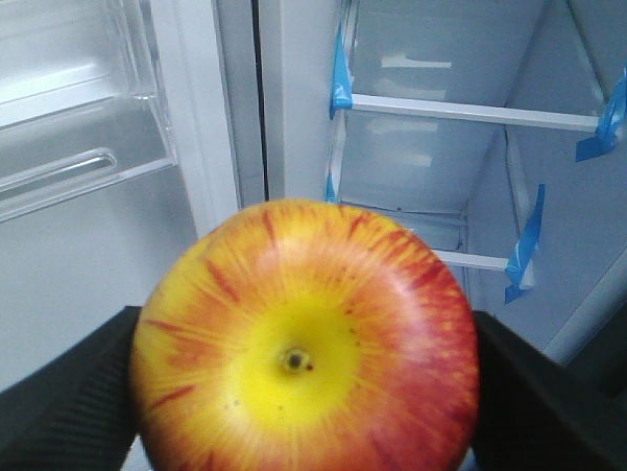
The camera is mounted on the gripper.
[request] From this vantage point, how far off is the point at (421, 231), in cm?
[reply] 109.7 centimeters
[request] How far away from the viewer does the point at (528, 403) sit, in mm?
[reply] 87 millimeters
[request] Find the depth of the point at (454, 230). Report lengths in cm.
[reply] 109.3 centimeters
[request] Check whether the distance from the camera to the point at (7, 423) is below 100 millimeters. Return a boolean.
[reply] true
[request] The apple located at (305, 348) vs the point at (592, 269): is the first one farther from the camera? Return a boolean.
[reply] false
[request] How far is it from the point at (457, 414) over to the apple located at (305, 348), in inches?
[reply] 1.2 inches
